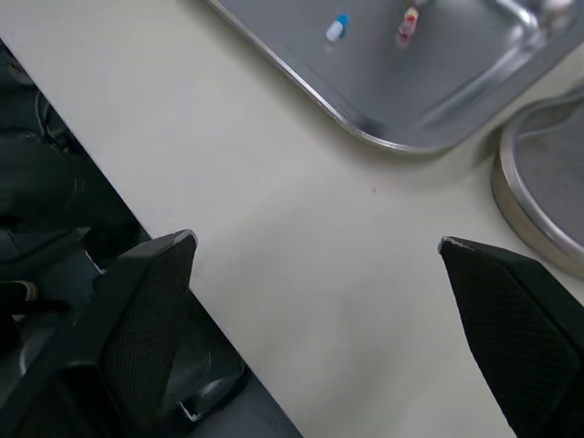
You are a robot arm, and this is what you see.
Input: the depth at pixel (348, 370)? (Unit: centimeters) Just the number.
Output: 14.9
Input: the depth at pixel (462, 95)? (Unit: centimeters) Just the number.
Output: 21.6
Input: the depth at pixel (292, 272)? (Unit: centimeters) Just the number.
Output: 16.7
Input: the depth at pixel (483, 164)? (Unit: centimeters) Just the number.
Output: 20.0
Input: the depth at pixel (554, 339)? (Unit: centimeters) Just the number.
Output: 5.9
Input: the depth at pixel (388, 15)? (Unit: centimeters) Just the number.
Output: 24.5
